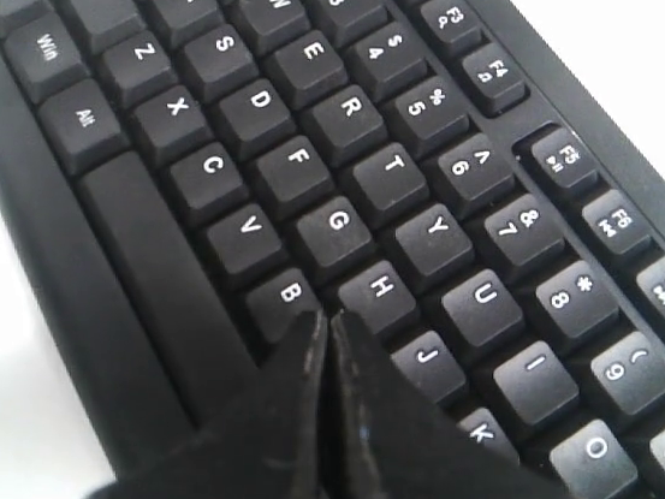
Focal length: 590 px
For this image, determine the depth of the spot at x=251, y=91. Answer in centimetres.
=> I'd say 14.9 centimetres.
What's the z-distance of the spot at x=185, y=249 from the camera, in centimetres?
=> 13.9 centimetres.
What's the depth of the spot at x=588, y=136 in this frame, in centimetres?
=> 14.7 centimetres, roughly.
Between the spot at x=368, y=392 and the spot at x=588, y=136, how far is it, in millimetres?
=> The distance is about 98 millimetres.
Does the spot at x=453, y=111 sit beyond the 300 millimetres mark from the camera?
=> no
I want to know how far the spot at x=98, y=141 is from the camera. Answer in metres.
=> Depth: 0.146 metres.
